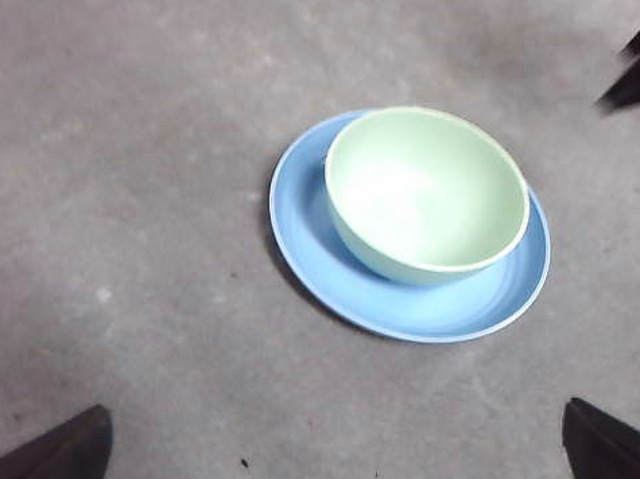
The straight-line distance between the bowl at column 426, row 191 and the spot at pixel column 373, row 168 is 0.045 metres.
From where the picture was taken, the spot at pixel column 274, row 417 is about 0.350 metres away.
The depth of the bowl at column 426, row 191 is 0.465 metres.
